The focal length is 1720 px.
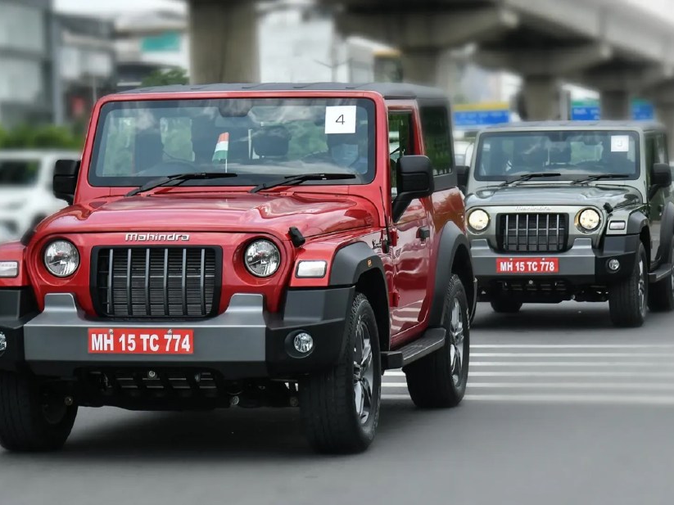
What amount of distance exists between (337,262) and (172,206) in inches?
33.8

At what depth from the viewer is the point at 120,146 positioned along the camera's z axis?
8.87 meters

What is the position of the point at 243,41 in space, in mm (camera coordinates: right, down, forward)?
(-2221, -5027, 40863)

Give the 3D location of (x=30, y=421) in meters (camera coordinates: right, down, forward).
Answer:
(-1.40, 0.77, 7.82)

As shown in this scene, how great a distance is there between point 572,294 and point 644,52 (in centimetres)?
5913

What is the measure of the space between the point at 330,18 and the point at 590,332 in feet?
113

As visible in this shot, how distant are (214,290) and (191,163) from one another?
55.6 inches

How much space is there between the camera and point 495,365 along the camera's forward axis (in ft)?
40.0

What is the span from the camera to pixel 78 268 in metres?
7.61

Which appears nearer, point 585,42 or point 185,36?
point 185,36

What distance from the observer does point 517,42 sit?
67.3 meters

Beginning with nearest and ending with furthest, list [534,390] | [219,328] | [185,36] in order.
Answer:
1. [219,328]
2. [534,390]
3. [185,36]

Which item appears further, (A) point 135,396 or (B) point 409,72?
(B) point 409,72

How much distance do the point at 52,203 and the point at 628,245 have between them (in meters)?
12.3

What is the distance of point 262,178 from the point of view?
8561mm

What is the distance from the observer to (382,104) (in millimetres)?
8822

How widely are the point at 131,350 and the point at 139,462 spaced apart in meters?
0.67

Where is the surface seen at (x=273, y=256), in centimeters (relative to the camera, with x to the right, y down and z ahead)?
(-28, 2, 753)

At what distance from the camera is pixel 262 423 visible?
913 centimetres

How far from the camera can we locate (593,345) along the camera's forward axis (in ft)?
44.6

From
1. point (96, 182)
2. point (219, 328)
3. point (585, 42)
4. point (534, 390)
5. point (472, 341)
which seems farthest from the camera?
point (585, 42)

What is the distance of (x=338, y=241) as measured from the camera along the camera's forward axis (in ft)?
25.4
